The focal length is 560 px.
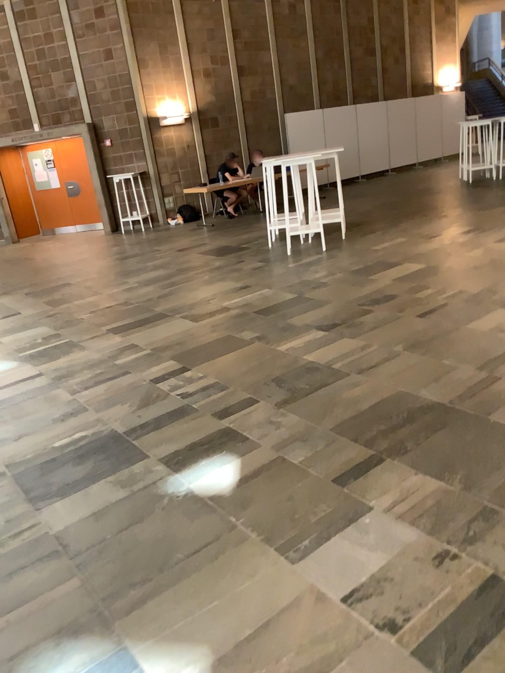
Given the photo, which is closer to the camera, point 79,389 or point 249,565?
point 249,565

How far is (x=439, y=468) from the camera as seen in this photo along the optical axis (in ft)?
8.09

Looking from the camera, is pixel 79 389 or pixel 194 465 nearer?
pixel 194 465

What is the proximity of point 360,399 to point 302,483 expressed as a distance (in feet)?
2.76

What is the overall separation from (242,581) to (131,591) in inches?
15.8

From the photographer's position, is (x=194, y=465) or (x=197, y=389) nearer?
(x=194, y=465)

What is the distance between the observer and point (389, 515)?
221 centimetres

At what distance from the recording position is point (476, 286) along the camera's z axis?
186 inches

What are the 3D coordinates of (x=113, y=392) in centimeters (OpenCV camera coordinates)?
(-93, 42, 373)

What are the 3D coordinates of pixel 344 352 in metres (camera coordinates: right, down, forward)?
(0.65, 0.16, 3.86)

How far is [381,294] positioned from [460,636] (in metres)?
3.51

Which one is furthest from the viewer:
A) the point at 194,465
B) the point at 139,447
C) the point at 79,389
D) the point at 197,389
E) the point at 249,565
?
the point at 79,389

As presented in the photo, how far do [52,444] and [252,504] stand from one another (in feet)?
4.44

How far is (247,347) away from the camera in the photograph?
4.22m

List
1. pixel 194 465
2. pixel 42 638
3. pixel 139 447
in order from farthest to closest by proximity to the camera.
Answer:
pixel 139 447 > pixel 194 465 > pixel 42 638

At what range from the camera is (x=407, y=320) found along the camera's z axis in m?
4.25

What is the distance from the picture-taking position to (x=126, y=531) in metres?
2.33

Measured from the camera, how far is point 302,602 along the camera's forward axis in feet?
6.11

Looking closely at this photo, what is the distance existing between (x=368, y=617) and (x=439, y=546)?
420mm

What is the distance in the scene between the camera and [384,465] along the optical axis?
8.32ft

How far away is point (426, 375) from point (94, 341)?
280cm

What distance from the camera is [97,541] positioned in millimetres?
2289

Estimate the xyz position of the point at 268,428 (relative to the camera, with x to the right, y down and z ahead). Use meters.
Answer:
(0.09, 0.54, 3.01)
